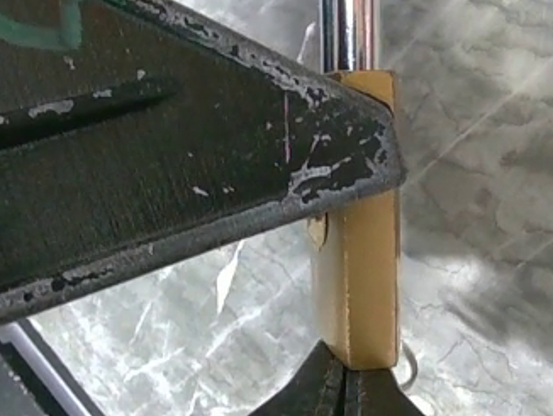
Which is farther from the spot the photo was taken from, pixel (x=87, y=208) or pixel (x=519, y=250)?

pixel (x=519, y=250)

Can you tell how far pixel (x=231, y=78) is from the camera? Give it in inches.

3.9

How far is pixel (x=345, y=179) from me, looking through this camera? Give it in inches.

4.0

